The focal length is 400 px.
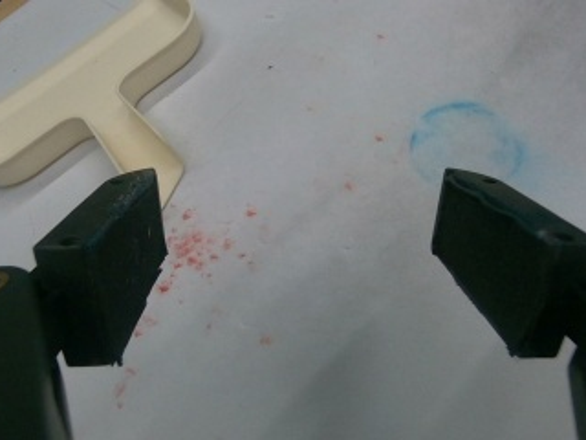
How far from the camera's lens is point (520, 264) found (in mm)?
81

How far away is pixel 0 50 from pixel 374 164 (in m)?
0.328

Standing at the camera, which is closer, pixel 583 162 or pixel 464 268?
pixel 464 268

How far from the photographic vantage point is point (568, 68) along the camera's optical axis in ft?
0.601

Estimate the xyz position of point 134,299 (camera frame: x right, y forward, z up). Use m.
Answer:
(-0.037, 0.090, -0.018)

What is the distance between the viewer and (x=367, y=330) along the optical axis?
0.147 metres

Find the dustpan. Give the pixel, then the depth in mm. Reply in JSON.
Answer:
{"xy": [74, 101], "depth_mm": 255}

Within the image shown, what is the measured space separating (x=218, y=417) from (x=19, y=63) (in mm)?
309

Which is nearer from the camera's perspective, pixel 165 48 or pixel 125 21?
pixel 165 48

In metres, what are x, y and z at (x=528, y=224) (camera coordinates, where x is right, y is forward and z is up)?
(0.047, 0.080, -0.001)

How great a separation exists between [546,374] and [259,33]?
0.748ft

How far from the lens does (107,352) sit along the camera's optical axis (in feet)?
0.256

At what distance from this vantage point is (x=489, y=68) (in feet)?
0.633

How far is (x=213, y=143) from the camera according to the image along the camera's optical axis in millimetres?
209

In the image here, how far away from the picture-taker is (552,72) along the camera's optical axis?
184mm

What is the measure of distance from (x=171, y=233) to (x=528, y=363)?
15.1 centimetres

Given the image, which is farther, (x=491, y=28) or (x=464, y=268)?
(x=491, y=28)

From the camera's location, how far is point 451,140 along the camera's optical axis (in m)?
0.178
